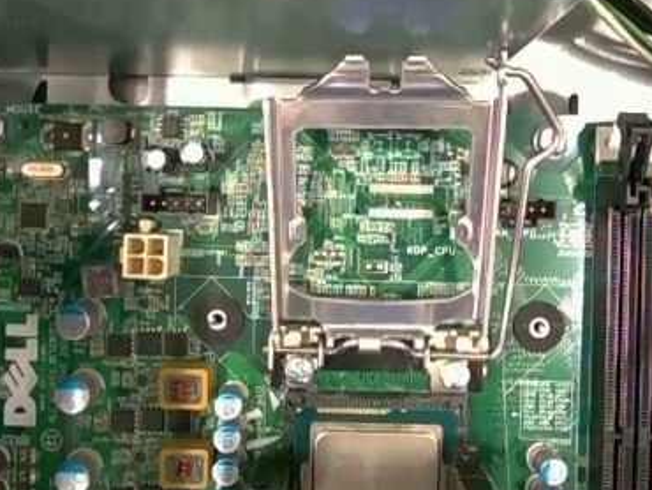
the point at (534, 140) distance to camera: 162 mm.
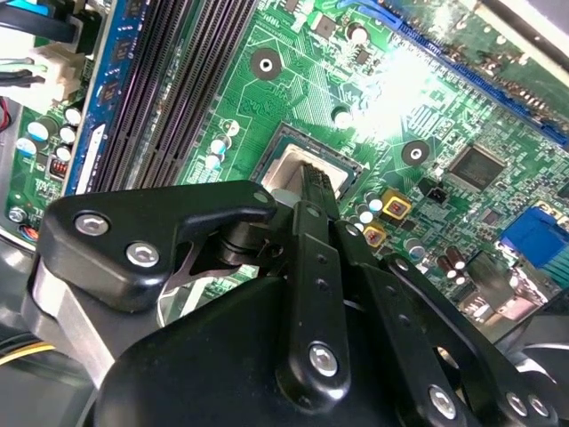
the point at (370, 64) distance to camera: 137 mm.
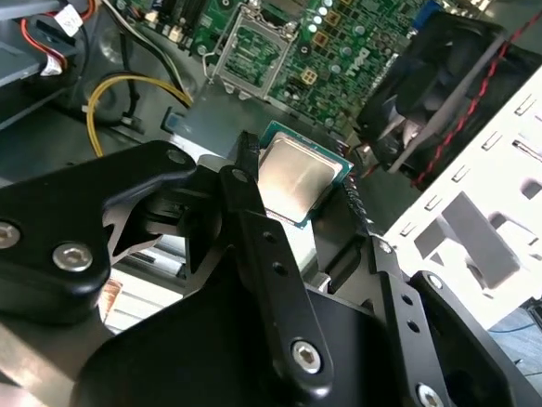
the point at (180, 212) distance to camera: 106 mm.
